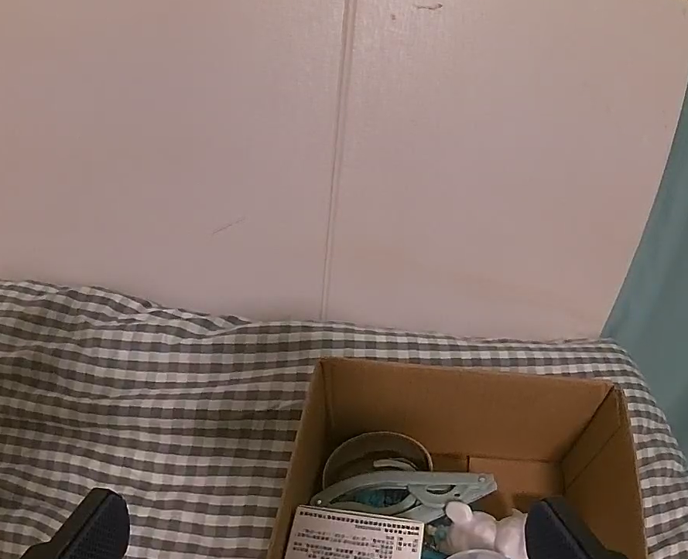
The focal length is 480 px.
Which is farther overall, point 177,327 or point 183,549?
point 177,327

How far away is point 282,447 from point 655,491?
33.5 cm

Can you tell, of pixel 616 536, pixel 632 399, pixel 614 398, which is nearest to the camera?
pixel 616 536

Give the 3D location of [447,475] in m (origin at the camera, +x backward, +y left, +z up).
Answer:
(-0.298, -0.072, -0.131)

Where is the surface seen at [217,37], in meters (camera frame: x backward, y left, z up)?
(-0.353, 0.101, 0.206)

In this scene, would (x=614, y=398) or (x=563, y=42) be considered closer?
(x=614, y=398)

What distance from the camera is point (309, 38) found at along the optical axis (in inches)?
13.96

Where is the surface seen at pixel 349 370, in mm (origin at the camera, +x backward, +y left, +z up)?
(-322, -4, -62)

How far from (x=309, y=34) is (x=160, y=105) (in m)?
0.142

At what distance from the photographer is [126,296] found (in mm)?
460

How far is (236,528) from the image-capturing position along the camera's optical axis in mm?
323

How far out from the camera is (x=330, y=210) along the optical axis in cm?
43.2

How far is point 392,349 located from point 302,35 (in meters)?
0.298

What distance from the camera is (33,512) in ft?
1.017

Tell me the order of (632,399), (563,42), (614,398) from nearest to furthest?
(614,398)
(563,42)
(632,399)

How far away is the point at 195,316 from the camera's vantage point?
1.530 ft

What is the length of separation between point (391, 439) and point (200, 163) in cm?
28.7

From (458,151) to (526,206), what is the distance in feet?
0.279

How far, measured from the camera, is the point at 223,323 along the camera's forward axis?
46.0cm

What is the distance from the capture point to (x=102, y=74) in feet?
1.190

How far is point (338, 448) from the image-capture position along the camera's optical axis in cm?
33.6

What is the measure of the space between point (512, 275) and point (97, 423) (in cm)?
42.2
